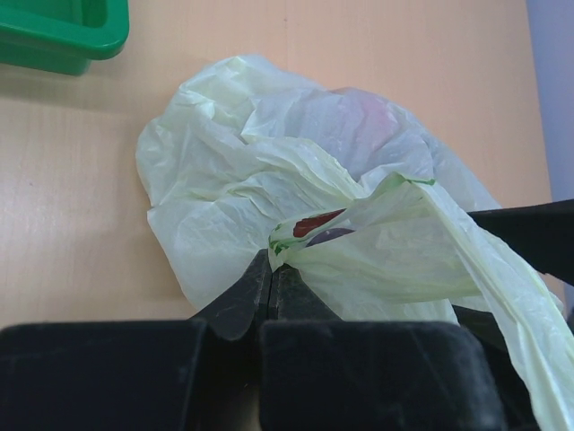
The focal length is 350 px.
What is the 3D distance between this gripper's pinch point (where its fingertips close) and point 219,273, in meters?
0.047

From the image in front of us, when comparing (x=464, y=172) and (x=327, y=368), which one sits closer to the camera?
(x=327, y=368)

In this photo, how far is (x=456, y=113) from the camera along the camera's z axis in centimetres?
48.3

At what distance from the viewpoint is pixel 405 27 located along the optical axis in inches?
17.33

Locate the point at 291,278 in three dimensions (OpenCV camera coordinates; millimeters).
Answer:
(0, 18, 108)

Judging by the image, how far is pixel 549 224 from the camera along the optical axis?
7.84 inches

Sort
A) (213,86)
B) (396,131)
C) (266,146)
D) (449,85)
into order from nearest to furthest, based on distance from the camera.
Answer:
1. (266,146)
2. (213,86)
3. (396,131)
4. (449,85)

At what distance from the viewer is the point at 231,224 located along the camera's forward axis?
0.616 feet

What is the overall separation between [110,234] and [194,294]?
7.4 cm

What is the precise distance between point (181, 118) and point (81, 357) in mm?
210

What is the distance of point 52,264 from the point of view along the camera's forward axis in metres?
0.199

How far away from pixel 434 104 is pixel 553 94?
1.277ft

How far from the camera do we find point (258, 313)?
82 millimetres

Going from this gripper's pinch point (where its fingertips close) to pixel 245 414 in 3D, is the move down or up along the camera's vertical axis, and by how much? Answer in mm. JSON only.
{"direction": "down", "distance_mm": 22}

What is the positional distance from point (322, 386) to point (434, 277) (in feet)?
0.332

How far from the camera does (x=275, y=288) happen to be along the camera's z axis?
10.0cm

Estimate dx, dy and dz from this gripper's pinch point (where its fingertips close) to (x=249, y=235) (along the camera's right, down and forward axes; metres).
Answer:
(-0.015, -0.008, 0.037)

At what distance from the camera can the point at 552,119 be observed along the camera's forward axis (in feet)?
2.167

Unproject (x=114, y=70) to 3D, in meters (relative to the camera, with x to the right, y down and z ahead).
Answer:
(-0.117, -0.100, 0.233)

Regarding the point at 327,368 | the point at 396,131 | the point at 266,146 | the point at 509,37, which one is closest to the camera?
the point at 327,368

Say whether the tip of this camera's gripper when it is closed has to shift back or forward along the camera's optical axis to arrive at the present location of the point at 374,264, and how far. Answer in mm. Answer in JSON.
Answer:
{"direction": "back", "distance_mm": 25}

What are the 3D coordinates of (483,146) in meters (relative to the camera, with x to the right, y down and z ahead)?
(0.289, -0.110, 0.517)

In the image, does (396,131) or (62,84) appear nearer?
(62,84)

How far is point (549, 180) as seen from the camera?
65.0 centimetres

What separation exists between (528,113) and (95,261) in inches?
28.83

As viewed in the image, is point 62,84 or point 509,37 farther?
point 509,37

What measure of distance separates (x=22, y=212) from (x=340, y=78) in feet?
0.968
